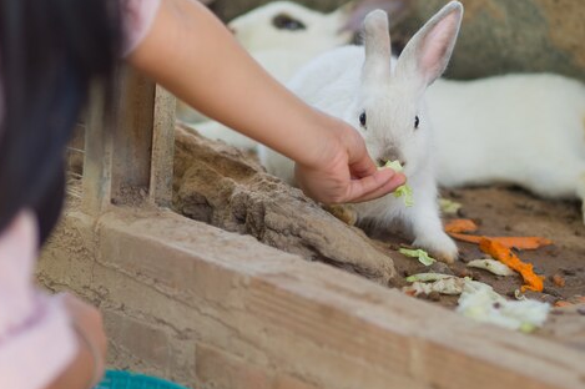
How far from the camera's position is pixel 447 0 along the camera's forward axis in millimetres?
4980

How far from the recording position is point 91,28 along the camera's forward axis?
4.90 feet

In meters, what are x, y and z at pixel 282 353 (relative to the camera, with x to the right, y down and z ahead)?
(-0.02, 0.31, 2.35)

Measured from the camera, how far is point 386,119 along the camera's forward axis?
338cm

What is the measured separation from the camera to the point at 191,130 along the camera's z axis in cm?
382

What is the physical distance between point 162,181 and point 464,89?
82.4 inches

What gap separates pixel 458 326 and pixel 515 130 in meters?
2.60

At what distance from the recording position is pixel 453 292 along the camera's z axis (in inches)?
113

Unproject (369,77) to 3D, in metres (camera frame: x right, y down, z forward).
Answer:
(0.23, -0.34, 3.54)

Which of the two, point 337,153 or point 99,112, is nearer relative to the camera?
point 337,153

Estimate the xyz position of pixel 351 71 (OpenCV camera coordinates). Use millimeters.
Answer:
(192, -402, 3930)

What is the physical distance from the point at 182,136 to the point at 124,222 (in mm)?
865

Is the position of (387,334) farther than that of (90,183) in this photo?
No

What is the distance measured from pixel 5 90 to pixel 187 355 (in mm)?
1221

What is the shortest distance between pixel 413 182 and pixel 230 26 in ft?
7.31

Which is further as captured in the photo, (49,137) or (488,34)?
(488,34)

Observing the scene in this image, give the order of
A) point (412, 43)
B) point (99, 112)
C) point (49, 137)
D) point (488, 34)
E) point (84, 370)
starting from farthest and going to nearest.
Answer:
point (488, 34) > point (412, 43) > point (99, 112) > point (84, 370) > point (49, 137)

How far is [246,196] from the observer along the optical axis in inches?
121

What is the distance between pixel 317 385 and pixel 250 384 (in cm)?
20

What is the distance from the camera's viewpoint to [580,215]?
4.25m

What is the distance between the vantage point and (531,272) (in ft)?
10.8

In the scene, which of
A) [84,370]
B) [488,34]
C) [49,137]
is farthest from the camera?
[488,34]

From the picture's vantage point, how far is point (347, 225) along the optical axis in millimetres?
3205
